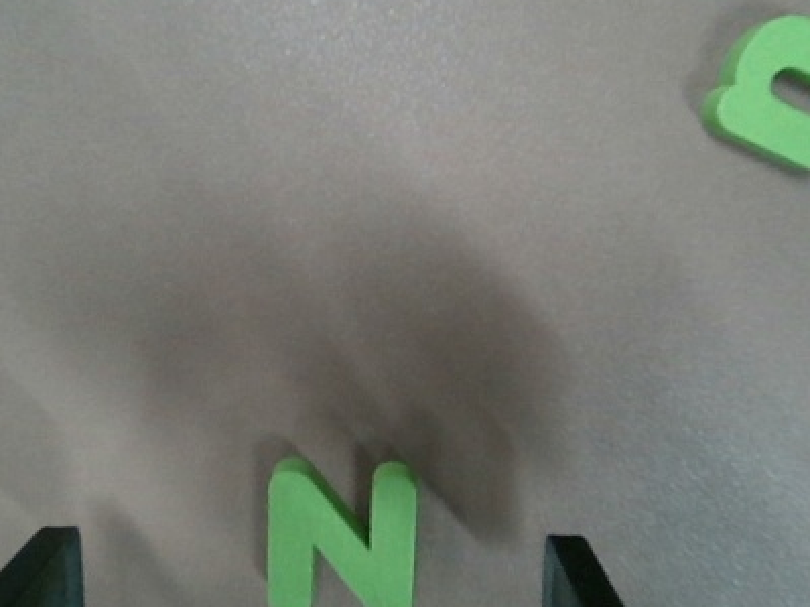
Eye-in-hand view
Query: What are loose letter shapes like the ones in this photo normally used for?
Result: They are normally used for learning the alphabet and spelling out words.
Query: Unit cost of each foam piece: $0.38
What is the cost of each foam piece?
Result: Each foam piece costs $0.38.
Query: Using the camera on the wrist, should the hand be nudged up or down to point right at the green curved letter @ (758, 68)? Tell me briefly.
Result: Up, in the camera frame.
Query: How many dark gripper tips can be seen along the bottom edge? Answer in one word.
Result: Two
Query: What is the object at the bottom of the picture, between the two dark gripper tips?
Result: It is a green letter N.
